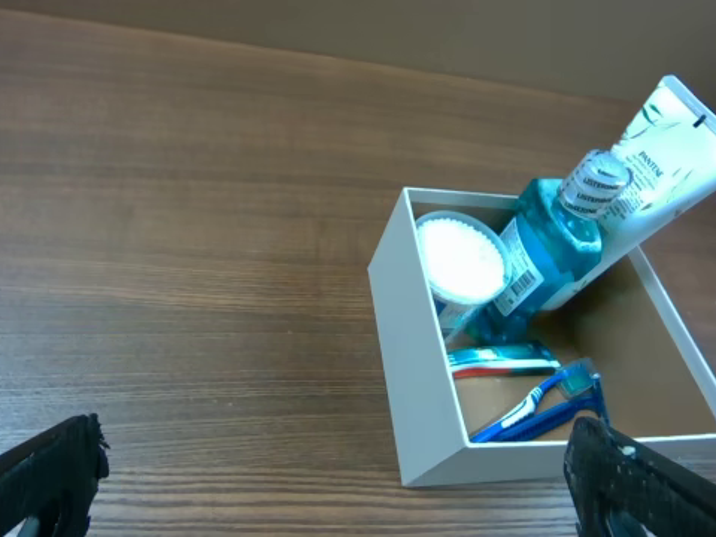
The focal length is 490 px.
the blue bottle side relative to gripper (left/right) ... Right
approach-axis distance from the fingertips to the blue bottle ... 0.227 m
